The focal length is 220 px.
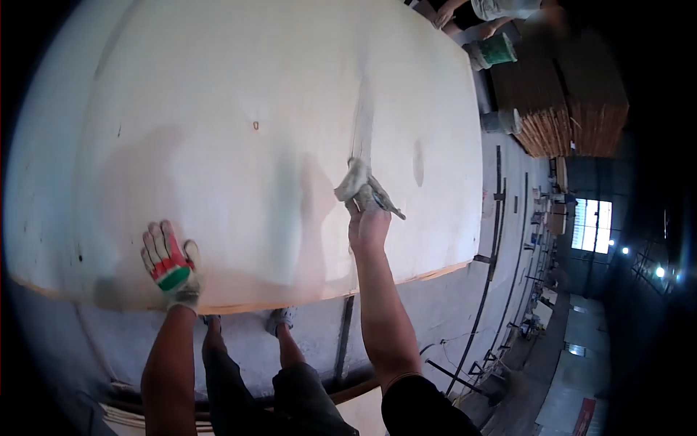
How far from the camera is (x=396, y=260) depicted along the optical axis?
73.0 cm

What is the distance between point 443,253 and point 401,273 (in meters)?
0.246

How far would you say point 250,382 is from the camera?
106.2 cm

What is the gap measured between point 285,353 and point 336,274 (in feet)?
1.990

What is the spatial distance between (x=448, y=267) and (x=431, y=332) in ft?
4.709

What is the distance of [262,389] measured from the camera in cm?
110.5

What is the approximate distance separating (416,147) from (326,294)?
56.8cm

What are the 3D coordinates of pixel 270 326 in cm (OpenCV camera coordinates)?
(-41.9, 61.5, 110.8)

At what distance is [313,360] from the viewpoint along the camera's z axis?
1298 mm

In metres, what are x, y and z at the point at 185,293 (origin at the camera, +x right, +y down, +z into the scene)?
(-0.338, 0.161, 0.365)

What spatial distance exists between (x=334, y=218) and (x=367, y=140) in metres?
0.246

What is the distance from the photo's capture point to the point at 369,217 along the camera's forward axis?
40.8 cm

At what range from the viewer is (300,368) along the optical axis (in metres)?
0.715

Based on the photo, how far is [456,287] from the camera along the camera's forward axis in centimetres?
206.4

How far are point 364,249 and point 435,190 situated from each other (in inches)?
20.42

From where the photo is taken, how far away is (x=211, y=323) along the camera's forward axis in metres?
0.855

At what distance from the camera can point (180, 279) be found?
366 millimetres

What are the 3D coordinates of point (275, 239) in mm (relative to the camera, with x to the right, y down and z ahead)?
(-162, 52, 514)
